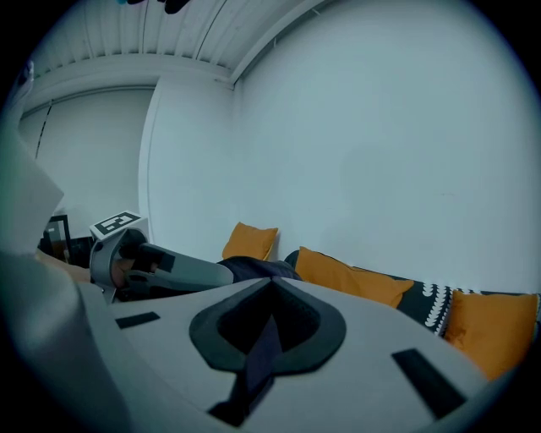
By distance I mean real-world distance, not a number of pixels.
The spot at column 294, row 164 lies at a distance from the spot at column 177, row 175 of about 1.134 m.
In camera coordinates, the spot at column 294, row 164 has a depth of 0.816 m.
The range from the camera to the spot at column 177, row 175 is 1.082 m.
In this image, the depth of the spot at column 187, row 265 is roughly 0.106 m.
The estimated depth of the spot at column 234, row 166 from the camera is 1.377 m.
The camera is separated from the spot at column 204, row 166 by 1.229 m.
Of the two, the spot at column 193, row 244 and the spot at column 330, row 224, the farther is the spot at column 193, row 244.
